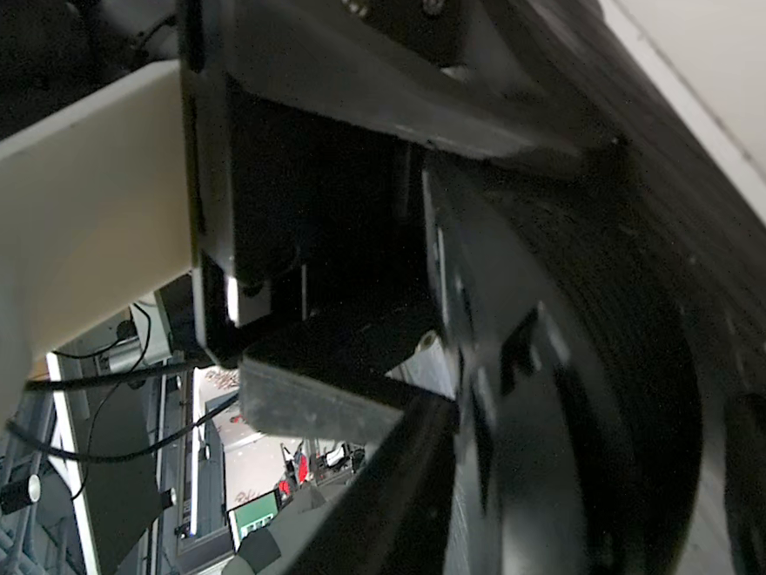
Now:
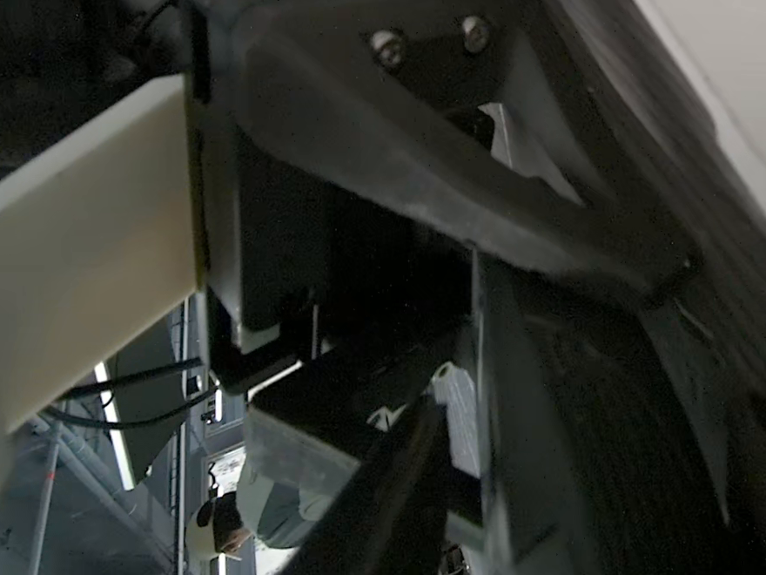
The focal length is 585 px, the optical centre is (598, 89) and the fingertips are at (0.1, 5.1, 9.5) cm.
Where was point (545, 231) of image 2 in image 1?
[491, 119]
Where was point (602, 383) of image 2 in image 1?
[555, 224]
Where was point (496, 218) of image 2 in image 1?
[449, 113]
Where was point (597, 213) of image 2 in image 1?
[538, 109]
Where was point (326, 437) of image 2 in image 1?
[316, 375]
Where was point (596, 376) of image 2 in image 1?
[550, 220]
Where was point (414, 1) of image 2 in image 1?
out of view
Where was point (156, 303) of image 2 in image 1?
[155, 267]
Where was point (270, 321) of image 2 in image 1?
[262, 275]
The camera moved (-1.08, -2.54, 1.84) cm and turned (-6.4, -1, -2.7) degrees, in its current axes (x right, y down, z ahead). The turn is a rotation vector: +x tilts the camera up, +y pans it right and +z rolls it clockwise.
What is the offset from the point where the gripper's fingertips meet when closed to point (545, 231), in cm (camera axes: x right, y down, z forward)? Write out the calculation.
Match in image 1: (491, 119)
Lens distortion: small
Without the rotation = (491, 119) rotated by (6.4, 1, 2.7) degrees = (502, 49)
Shift in y = 49 − 231 = -182 px
Pixels from centre = 49 − 89 = -40 px
Depth = (focal length × move down − pixels from centre × move ahead) ÷ shift = (585 × (-2.54) − (-40) × 1.84) ÷ (-182) = (-1485.9 − (-73.6)) ÷ (-182) = -1412.3 ÷ (-182) = 7.8 cm
Right of the camera = (x − centre x) × depth ÷ focal length = (545 − 598) × 7.8 ÷ 585 = -0.7 cm
Down from the camera = (y − centre y) × depth ÷ focal length = (231 − 89) × 7.8 ÷ 585 = 1.9 cm
From the fingertips = (right, down, depth) − fingertips = (-0.7, 1.9, 7.8) − (0.1, 5.1, 9.5) = (-0.8, -3.2, -1.7) cm
Between the fingers? no
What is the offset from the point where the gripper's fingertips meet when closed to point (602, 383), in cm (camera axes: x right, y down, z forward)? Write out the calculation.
Match in image 1: (555, 224)
Lens distortion: small
Without the rotation = (555, 224) rotated by (6.4, 1, 2.7) degrees = (561, 155)
Shift in y = 155 − 383 = -228 px
Pixels from centre = 155 − 89 = 66 px
Depth = (focal length × move down − pixels from centre × move ahead) ÷ shift = (585 × (-2.54) − 66 × 1.84) ÷ (-228) = (-1485.9 − 121.44) ÷ (-228) = -1607.34 ÷ (-228) = 7.0 cm
Right of the camera ≈ 0.0 cm
Down from the camera ≈ 3.3 cm
From the fingertips = (right, down, depth) − fingertips = (0.0, 3.3, 7.0) − (0.1, 5.1, 9.5) = (-0.1, -1.8, -2.5) cm
Between the fingers? no
